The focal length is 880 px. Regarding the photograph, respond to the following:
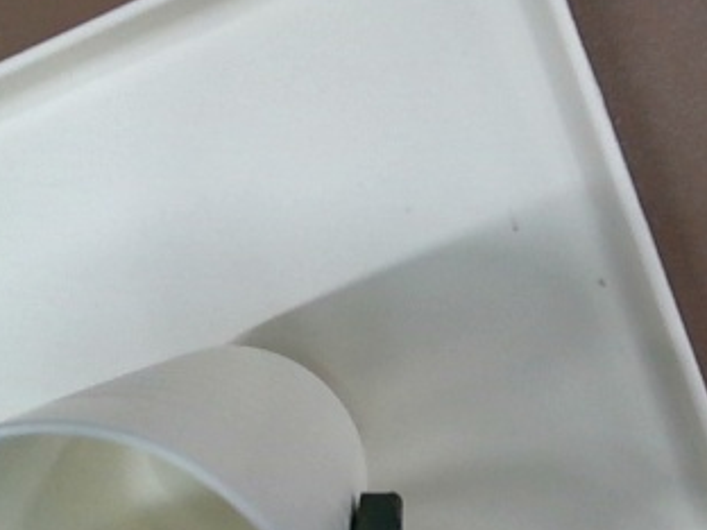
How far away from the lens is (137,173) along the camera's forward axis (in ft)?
0.700

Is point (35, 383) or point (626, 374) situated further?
point (35, 383)

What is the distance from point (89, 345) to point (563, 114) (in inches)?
5.02

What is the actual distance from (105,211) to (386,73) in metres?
0.077

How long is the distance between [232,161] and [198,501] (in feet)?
0.258

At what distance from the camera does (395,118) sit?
196mm

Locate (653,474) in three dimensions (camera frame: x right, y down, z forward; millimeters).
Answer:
(66, 46, 192)

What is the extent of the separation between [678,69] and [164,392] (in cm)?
12.4

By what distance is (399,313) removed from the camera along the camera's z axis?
202 millimetres

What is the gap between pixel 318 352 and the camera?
20.8cm

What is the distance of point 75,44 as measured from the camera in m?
0.205

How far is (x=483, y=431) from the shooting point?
20.0 cm

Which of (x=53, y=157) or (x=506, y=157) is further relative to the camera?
(x=53, y=157)

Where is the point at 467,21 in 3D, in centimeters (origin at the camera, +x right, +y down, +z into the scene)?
(2.5, -5.4, 18.9)

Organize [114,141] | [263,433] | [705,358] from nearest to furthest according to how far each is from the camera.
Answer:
[263,433], [705,358], [114,141]

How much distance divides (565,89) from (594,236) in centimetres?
3.3

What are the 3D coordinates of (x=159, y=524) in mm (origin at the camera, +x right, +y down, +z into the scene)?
(-43, 58, 203)

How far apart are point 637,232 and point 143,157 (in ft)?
0.380

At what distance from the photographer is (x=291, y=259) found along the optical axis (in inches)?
8.13

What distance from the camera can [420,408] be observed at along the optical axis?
20.3cm

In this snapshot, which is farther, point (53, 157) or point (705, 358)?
point (53, 157)

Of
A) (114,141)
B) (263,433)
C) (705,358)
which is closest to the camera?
(263,433)

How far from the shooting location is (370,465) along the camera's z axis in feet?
0.682
